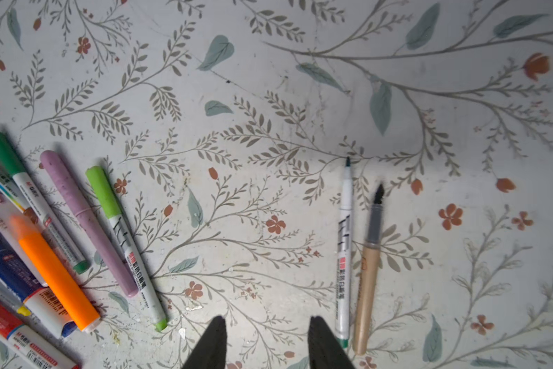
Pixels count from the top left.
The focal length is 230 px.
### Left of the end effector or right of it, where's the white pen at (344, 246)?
Right

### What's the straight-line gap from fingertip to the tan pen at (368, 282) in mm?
107 millimetres

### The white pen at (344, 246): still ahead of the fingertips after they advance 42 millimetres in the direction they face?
Yes

